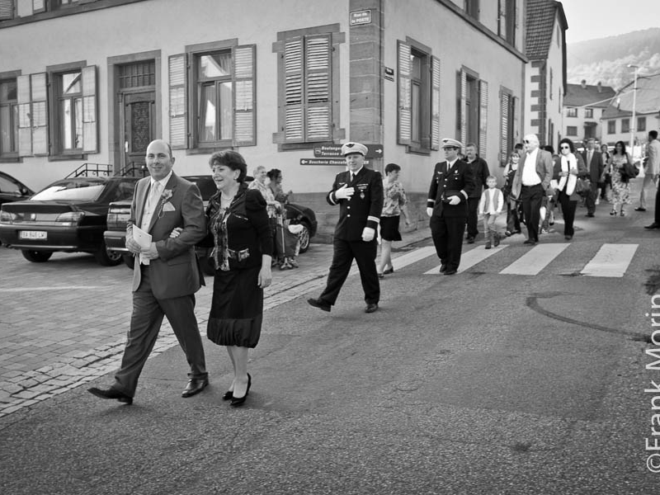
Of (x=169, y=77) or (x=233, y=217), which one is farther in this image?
(x=169, y=77)

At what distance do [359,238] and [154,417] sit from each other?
11.9ft

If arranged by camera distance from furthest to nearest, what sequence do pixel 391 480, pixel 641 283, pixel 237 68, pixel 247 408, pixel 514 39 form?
1. pixel 514 39
2. pixel 237 68
3. pixel 641 283
4. pixel 247 408
5. pixel 391 480

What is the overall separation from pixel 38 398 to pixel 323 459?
8.19ft

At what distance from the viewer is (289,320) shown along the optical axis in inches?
313

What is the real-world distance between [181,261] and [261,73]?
12.2 meters

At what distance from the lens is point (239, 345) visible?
16.8ft

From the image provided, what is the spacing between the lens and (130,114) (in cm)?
1903

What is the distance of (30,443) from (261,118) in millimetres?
12924

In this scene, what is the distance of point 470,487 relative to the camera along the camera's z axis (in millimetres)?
3541

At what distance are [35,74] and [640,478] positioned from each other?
19651mm

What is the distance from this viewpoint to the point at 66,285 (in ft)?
34.6

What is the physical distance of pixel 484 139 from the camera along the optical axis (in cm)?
2251

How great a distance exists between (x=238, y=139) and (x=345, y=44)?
3192 mm

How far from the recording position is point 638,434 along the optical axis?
416 centimetres

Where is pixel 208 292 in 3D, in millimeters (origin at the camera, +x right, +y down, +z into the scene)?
(-1566, 579, 9948)

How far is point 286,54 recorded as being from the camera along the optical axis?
1631 centimetres

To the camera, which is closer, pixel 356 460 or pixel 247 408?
pixel 356 460

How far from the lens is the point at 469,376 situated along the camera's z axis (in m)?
5.44

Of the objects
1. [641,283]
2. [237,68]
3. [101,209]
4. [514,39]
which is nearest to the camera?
[641,283]

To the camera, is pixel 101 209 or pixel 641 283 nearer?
pixel 641 283

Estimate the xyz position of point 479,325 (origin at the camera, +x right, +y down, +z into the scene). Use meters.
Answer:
(1.38, 0.72, 7.15)

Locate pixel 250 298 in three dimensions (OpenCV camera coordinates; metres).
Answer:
(-0.53, 0.34, 5.14)
